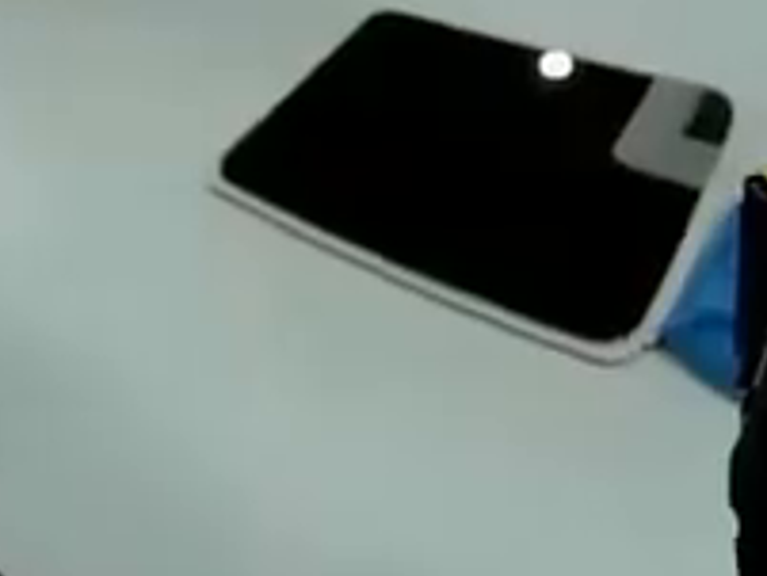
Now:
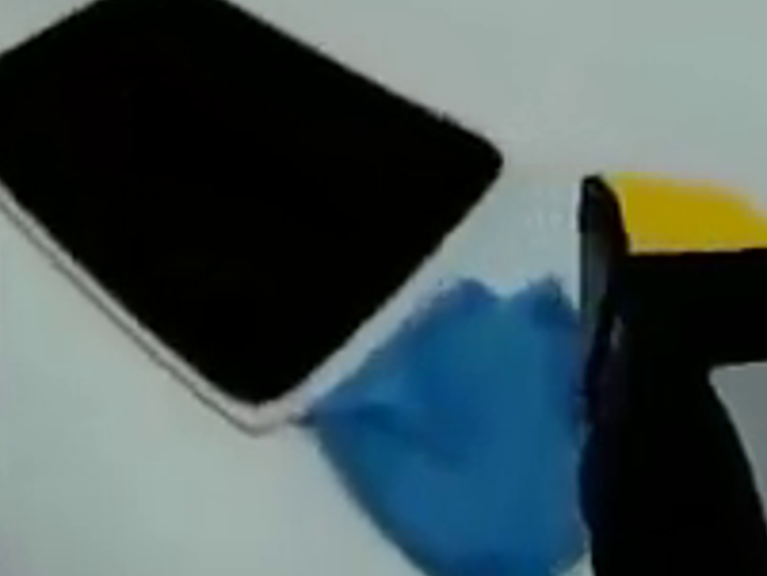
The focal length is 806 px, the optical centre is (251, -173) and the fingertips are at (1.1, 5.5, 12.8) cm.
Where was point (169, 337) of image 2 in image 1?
[520, 308]
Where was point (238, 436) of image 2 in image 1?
[602, 371]
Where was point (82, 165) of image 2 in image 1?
[376, 191]
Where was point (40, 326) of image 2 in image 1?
[387, 328]
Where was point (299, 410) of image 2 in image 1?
[650, 337]
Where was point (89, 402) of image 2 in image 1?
[465, 382]
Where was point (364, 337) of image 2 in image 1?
[678, 267]
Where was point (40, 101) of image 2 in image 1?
[317, 145]
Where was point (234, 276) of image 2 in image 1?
[550, 247]
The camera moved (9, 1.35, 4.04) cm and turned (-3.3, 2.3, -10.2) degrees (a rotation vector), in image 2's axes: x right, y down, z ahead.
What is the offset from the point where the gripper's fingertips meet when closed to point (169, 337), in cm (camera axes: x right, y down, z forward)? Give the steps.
In image 1: (520, 308)
Lens distortion: too large to triangulate
Depth ≈ 24.2 cm
Right of the camera ≈ -2.9 cm
Down from the camera ≈ 18.0 cm
From the fingertips = (right, down, depth) - fingertips = (-2.9, 18.0, 24.2) - (1.1, 5.5, 12.8) = (-4.0, 12.5, 11.4) cm
Between the fingers? no
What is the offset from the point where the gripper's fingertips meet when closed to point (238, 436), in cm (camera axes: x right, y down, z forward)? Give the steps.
In image 1: (602, 371)
Lens distortion: too large to triangulate
Depth ≈ 20.9 cm
Right of the camera ≈ -0.4 cm
Down from the camera ≈ 20.0 cm
From the fingertips = (right, down, depth) - fingertips = (-0.4, 20.0, 20.9) - (1.1, 5.5, 12.8) = (-1.5, 14.5, 8.1) cm
Between the fingers? no
